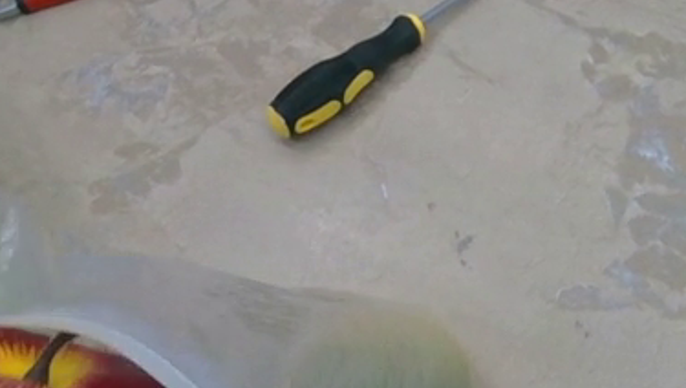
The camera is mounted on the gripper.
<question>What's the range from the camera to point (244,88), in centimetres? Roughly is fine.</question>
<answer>Roughly 49 centimetres</answer>
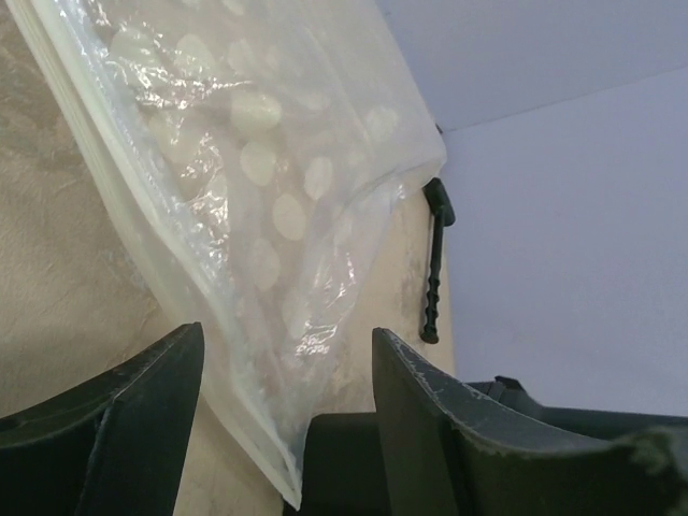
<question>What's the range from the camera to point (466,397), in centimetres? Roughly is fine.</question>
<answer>Roughly 9 centimetres</answer>
